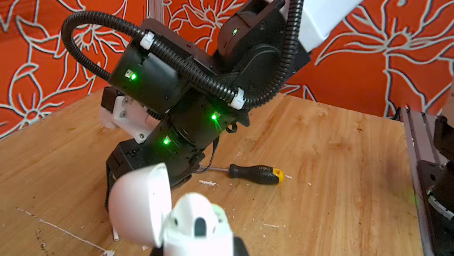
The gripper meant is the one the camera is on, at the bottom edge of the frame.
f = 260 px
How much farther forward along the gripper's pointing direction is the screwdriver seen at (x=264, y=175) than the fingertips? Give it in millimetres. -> approximately 271 millimetres
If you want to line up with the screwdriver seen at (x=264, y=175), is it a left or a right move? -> right
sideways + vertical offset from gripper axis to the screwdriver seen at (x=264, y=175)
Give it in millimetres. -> right by 115 millimetres / down by 204 millimetres
